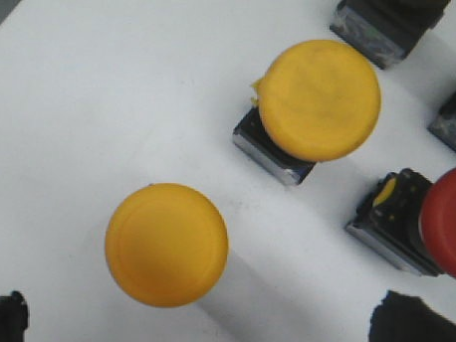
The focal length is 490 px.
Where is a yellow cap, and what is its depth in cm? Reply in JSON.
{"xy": [166, 236], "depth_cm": 14.7}
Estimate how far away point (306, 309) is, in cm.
22.3
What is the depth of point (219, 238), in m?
0.149
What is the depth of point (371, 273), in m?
0.224
